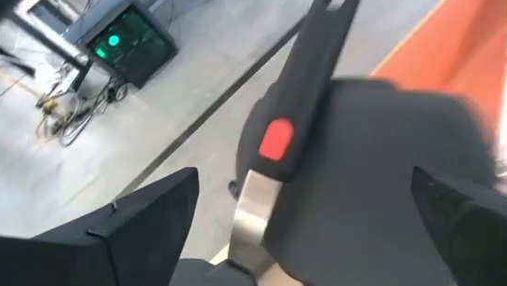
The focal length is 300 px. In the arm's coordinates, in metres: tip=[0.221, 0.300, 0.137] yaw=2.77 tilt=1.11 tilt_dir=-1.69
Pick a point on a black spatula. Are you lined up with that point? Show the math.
Black spatula: pixel (309, 69)
Where the gripper would land, going straight down: (356, 235)
Offset right in the image ≈ 0.004 m
Offset up in the image ≈ 0.063 m
Image right, in the arm's axes = (cos(yaw), sin(yaw)) = (cos(2.77), sin(2.77)) = (-0.932, 0.363)
Image up, in the arm's axes = (-sin(yaw), cos(yaw)) = (-0.363, -0.932)
Move = offset right * image right + offset up * image up = 0.004 * (-0.932, 0.363) + 0.063 * (-0.363, -0.932) = (-0.027, -0.057) m
Goal = tip + move = (0.221, 0.300) + (-0.027, -0.057) = (0.194, 0.243) m
Distance to move = sqrt((-0.027)^2 + (-0.057)^2) = 0.063 m
Lined up (within 0.02 m)? 0.063 >= 0.02, so no
